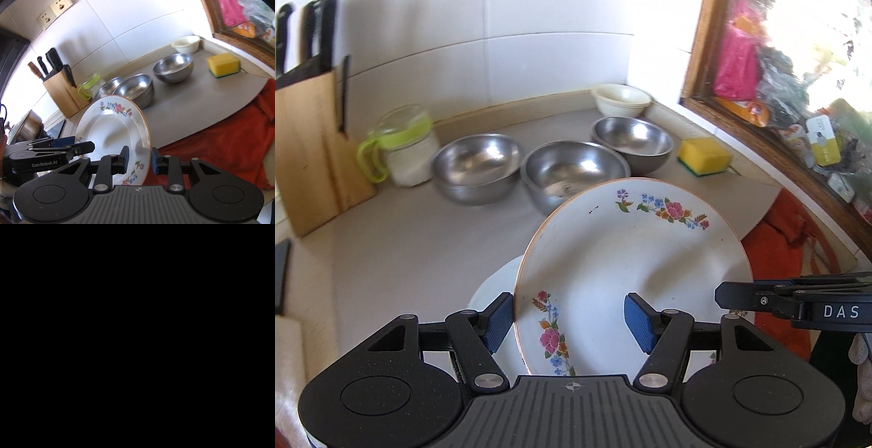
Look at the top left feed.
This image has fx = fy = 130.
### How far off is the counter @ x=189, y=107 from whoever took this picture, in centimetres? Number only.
26

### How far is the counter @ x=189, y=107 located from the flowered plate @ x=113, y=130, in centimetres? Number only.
17

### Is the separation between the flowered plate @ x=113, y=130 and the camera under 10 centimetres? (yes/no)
no

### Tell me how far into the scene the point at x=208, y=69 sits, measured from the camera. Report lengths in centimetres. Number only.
31

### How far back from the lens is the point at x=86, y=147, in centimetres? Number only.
18

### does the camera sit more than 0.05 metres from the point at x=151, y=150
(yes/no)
yes

